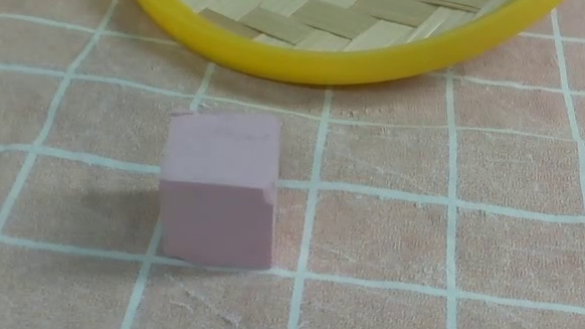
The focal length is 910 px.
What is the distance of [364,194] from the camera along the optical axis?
0.311m

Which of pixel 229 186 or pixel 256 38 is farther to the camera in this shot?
pixel 256 38

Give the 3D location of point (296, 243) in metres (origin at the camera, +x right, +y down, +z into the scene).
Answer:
(0.001, 0.026, 0.293)

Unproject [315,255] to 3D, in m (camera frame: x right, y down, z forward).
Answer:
(0.007, 0.029, 0.290)

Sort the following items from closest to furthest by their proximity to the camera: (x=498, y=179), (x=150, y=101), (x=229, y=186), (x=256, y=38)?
(x=229, y=186) → (x=498, y=179) → (x=150, y=101) → (x=256, y=38)

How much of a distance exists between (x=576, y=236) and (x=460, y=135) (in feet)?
0.199

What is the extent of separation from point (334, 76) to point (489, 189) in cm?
7.5

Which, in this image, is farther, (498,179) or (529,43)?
(529,43)

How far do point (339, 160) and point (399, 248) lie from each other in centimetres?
4.5

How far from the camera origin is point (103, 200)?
30.5cm

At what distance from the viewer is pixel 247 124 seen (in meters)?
0.284

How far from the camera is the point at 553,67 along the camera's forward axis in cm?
37.9

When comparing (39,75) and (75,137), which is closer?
(75,137)

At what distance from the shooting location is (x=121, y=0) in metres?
0.398

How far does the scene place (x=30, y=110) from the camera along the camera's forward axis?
33.7 centimetres

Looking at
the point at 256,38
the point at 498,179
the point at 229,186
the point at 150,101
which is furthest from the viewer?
the point at 256,38

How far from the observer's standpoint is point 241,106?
13.56 inches

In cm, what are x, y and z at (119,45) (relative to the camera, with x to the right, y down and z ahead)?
(-6.9, -4.7, 37.1)

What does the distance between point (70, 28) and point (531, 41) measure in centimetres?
19.4

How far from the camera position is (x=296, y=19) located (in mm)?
382

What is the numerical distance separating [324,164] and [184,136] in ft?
0.204

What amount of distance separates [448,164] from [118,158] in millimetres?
117

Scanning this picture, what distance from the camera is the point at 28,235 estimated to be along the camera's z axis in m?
0.291
